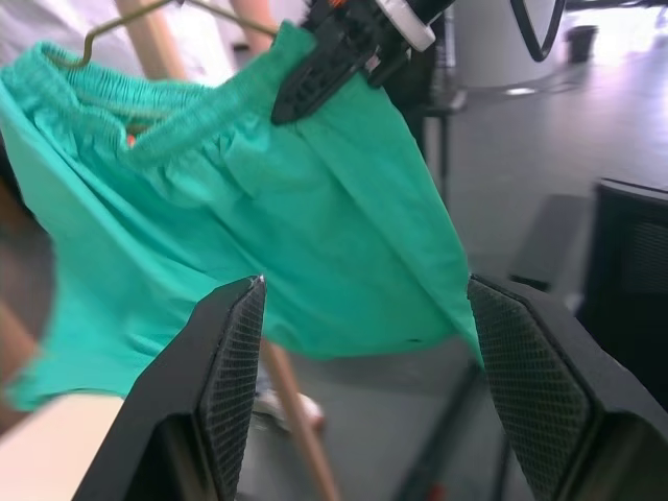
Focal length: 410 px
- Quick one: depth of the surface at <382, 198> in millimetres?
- 316 mm
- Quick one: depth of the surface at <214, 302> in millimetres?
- 84 mm
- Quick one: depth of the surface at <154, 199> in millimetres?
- 328 mm
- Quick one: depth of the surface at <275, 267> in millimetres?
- 370 mm
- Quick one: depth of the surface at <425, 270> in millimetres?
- 337 mm
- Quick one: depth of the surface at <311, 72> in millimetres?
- 263 mm
